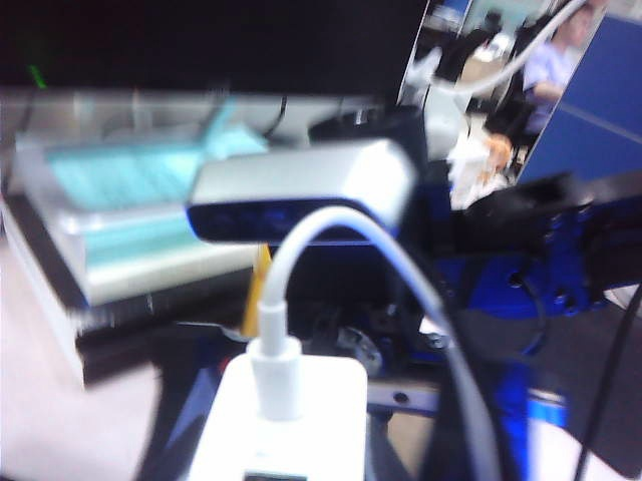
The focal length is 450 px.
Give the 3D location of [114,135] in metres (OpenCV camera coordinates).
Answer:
(-0.232, -0.115, 0.494)

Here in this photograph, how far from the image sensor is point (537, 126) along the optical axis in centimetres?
303.1

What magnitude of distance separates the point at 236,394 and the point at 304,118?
642 mm

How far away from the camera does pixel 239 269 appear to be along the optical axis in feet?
1.426

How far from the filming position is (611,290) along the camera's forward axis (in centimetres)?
22.4

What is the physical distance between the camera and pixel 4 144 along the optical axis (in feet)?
1.552

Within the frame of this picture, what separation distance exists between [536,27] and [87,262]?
10.357 feet

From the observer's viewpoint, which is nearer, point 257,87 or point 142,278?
point 142,278

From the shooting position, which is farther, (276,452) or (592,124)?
(592,124)

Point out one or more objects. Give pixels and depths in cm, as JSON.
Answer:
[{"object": "charger", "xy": [292, 422], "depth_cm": 9.2}]

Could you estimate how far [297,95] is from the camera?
46.9cm

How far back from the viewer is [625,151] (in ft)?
7.449

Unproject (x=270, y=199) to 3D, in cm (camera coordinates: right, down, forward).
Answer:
(-1.9, -1.3, 14.3)

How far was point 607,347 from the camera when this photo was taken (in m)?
0.565

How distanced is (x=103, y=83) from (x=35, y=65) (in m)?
0.045

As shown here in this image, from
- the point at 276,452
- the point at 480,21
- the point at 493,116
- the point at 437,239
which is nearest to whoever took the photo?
the point at 276,452

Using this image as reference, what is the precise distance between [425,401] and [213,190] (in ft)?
0.353

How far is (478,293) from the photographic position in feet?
0.770
